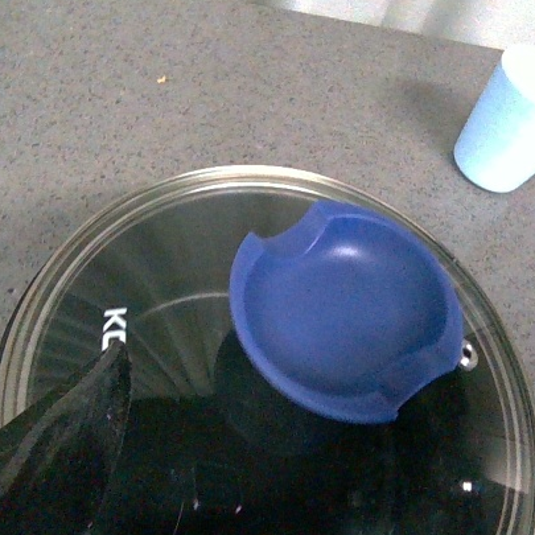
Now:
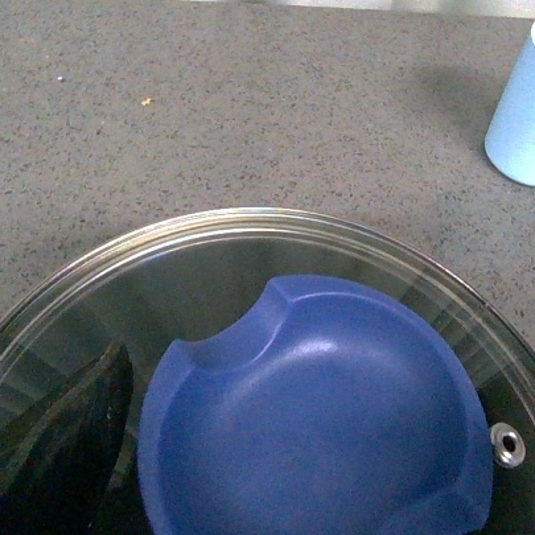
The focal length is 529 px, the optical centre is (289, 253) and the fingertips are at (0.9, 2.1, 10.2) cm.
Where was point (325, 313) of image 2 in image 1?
[348, 229]
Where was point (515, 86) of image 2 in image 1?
[484, 104]
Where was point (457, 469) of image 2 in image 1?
[437, 338]
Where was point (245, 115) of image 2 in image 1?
[248, 102]
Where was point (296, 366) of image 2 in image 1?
[327, 264]
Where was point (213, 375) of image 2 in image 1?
[276, 260]
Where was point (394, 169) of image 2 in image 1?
[376, 164]
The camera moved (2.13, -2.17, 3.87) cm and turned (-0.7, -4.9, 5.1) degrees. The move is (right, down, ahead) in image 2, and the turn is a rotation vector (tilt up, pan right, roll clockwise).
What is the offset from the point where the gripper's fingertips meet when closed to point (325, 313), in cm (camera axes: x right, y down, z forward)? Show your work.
Match in image 1: (348, 229)
Lens distortion: small
With the camera's turn undone = (348, 229) rotated by (0.7, 4.9, -5.1) degrees = (392, 215)
Disparity in y = 215 - 313 = -98 px
Pixels from centre = 215 - 253 = -38 px
Depth = (focal length * move down - pixels from centre * move ahead) / disparity = (529 * (-2.17) - (-38) * 3.87) / (-98) = (-1147.93 - (-147.06)) / (-98) = -1000.87 / (-98) = 10.2 cm
Right of the camera = (x - centre x) * depth / focal length = (325 - 289) * 10.2 / 529 = 0.7 cm
Down from the camera = (y - centre y) * depth / focal length = (313 - 253) * 10.2 / 529 = 1.2 cm
From the fingertips = (right, down, depth) - fingertips = (0.7, 1.2, 10.2) - (0.9, 2.1, 10.2) = (-0.2, -0.9, 0.0) cm
Would the fingertips close on that exact spot? maybe
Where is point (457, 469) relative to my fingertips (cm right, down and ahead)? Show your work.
Match in image 1: (437, 338)
Lens distortion: small
With the camera's turn undone = (437, 338) rotated by (0.7, 4.9, -5.1) degrees = (494, 318)
Disparity in y = 318 - 469 = -151 px
Pixels from centre = 318 - 253 = 65 px
Depth = (focal length * move down - pixels from centre * move ahead) / disparity = (529 * (-2.17) - 65 * 3.87) / (-151) = (-1147.93 - 251.55) / (-151) = -1399.48 / (-151) = 9.3 cm
Right of the camera = (x - centre x) * depth / focal length = (457 - 289) * 9.3 / 529 = 3.0 cm
Down from the camera = (y - centre y) * depth / focal length = (469 - 253) * 9.3 / 529 = 3.8 cm
From the fingertips = (right, down, depth) - fingertips = (3.0, 3.8, 9.3) - (0.9, 2.1, 10.2) = (2.1, 1.7, -0.9) cm
Would the fingertips close on that exact spot? maybe
